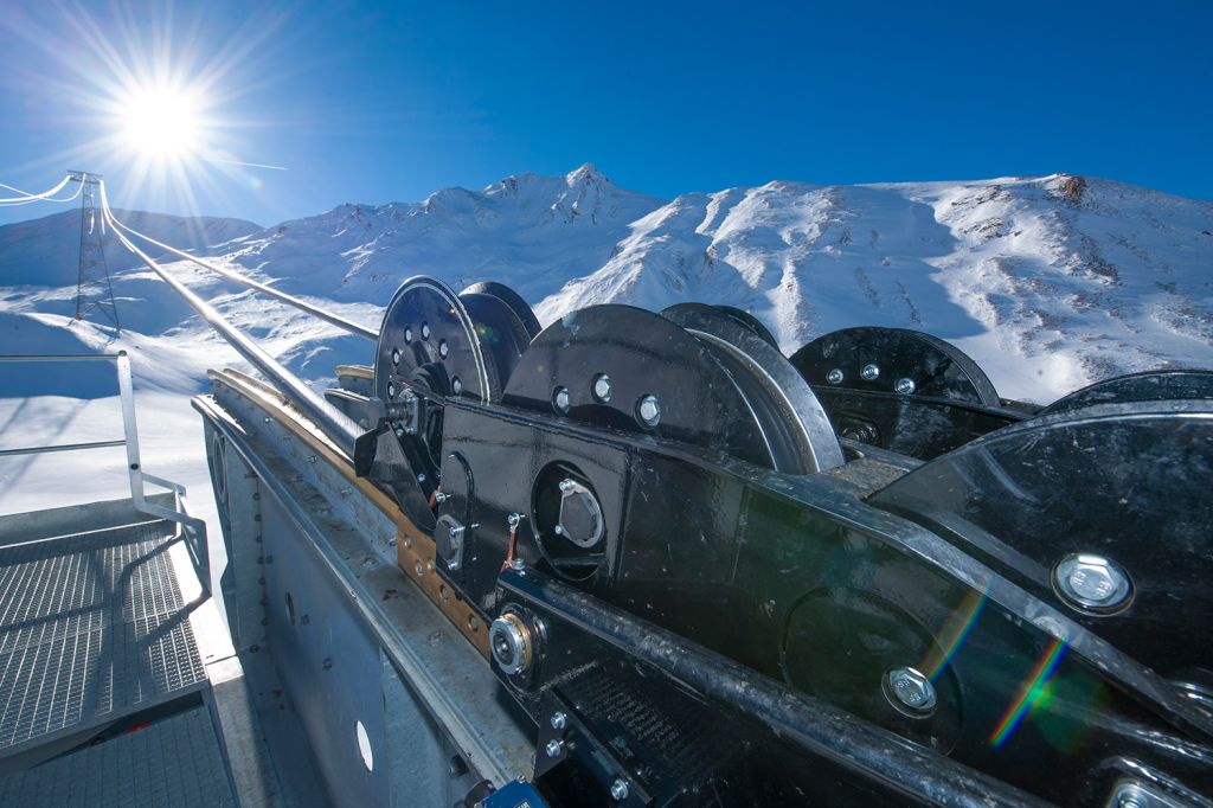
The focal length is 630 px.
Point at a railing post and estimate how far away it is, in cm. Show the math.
Pixel: (130, 430)
Endpoints: (121, 351), (139, 510)
Apparent size = sqrt((139 - 121)^2 + (510 - 351)^2) = 160 px
True size ≈ 105.0 cm
Distance = focal length * true size / apparent size = 630 * 105.0 / 160 = 413.4 cm
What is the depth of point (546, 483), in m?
1.725
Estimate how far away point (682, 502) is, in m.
1.399
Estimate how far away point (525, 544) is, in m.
1.750
